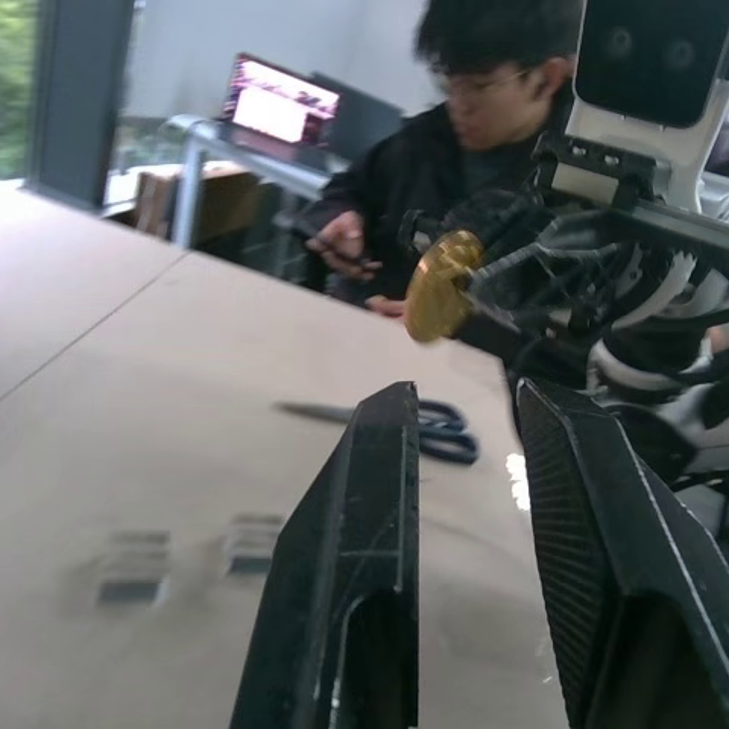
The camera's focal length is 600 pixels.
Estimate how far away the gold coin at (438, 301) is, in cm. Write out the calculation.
Physical size ~ 3.1 cm
Edges: (431, 341), (453, 232)
Apparent size = sqrt((453 - 431)**2 + (341 - 232)**2) = 111 px
Distance from the camera = focal length * physical size / apparent size = 600 * 3.1 / 111 = 16.8 cm
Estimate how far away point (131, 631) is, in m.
0.26
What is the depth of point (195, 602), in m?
0.29
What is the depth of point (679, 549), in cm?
6.2
